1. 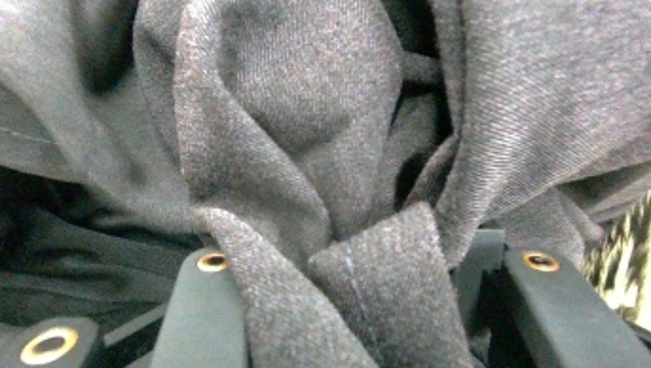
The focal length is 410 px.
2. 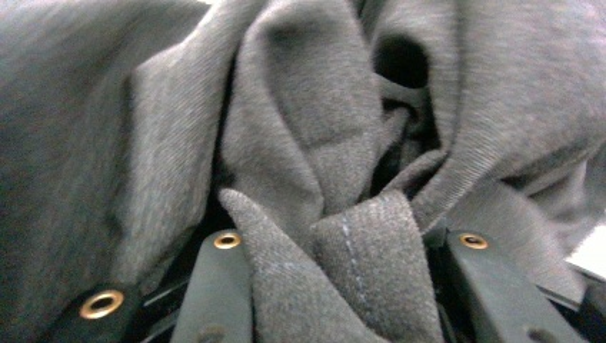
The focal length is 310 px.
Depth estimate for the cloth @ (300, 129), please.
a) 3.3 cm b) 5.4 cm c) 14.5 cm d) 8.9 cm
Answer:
d
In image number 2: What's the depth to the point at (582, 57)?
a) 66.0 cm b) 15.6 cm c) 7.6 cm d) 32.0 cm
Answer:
c
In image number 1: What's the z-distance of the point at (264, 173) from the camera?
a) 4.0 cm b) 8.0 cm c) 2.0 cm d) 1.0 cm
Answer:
b
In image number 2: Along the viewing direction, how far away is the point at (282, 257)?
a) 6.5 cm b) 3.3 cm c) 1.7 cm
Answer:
a
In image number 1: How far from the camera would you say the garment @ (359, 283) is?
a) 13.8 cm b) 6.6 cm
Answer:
b
